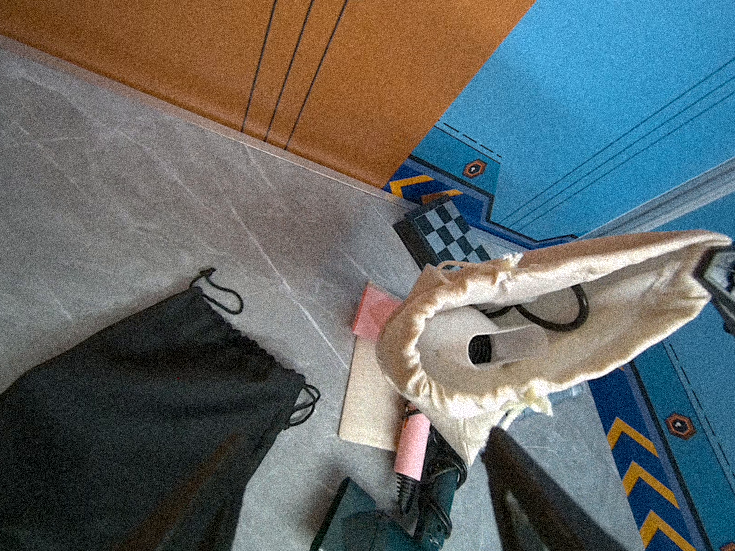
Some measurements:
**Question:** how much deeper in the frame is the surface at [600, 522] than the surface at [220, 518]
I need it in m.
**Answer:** 0.476

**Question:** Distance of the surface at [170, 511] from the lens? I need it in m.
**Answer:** 0.064

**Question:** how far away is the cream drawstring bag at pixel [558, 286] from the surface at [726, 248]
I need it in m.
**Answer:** 0.073

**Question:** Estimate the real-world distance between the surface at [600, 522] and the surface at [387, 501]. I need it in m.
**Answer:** 0.454

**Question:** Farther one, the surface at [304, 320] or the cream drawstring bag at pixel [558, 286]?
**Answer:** surface at [304, 320]

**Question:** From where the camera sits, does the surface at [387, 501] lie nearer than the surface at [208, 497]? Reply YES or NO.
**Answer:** NO

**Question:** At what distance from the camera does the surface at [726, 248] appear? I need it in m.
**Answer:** 0.147

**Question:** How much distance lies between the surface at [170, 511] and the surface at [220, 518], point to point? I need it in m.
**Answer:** 0.014

